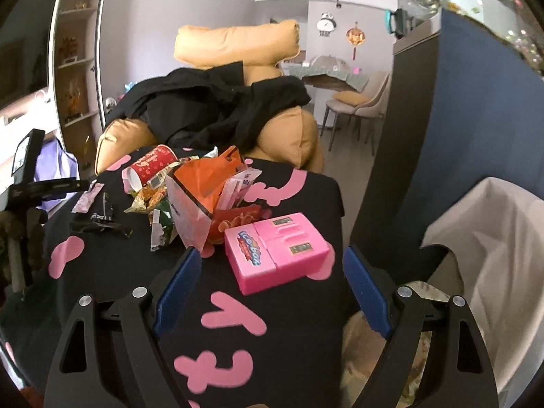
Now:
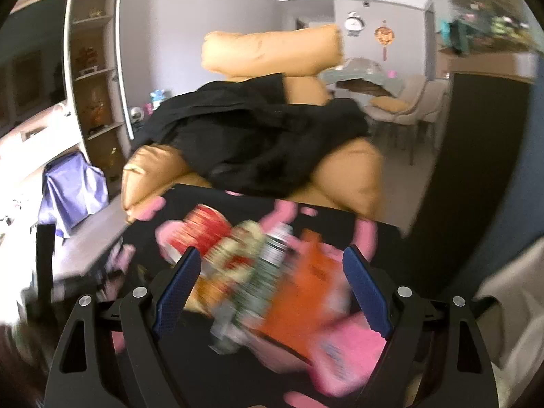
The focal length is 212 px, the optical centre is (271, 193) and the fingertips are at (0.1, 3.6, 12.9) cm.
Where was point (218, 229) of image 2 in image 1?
[167, 159]
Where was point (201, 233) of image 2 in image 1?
[155, 160]
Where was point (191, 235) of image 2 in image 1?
[147, 161]
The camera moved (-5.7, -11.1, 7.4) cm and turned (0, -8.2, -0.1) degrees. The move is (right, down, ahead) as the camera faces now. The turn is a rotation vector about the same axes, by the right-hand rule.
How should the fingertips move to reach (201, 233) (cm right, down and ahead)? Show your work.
Same point in image 1: (155, 160)
Lens distortion: too large to triangulate
Depth by eye ≈ 27.2 cm
Right of the camera ≈ -9.4 cm
Down from the camera ≈ 5.4 cm
From the fingertips = (right, down, depth) - fingertips = (-9.4, 5.4, 27.2) - (0.1, 3.6, 12.9) = (-9.5, 1.8, 14.3) cm
Between the fingers? no
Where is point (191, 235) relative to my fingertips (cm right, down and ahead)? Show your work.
Same point in image 1: (147, 161)
Lens distortion: too large to triangulate
Depth by eye ≈ 26.8 cm
Right of the camera ≈ -10.7 cm
Down from the camera ≈ 5.6 cm
From the fingertips = (right, down, depth) - fingertips = (-10.7, 5.6, 26.8) - (0.1, 3.6, 12.9) = (-10.8, 2.0, 13.9) cm
Between the fingers? no
